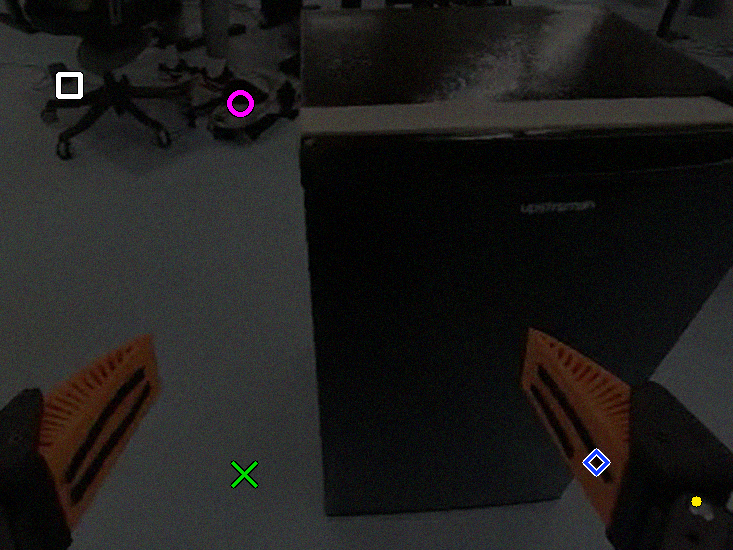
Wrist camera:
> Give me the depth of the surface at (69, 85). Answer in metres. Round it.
2.31
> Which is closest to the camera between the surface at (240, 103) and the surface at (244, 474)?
surface at (244, 474)
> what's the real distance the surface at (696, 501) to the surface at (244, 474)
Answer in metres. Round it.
0.98
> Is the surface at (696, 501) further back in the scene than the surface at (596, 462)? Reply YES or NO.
NO
